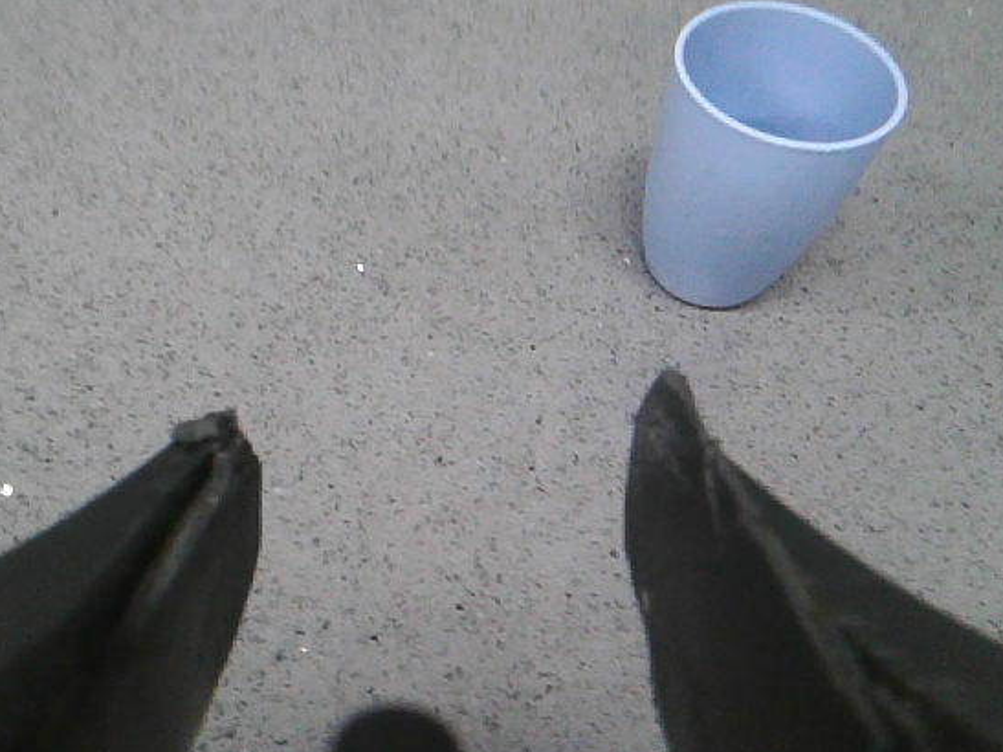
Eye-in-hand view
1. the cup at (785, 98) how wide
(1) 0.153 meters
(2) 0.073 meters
(2)
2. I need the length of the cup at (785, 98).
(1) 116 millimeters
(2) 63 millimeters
(1)
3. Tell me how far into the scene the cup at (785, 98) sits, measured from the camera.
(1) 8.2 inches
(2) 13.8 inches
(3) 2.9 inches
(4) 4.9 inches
(2)
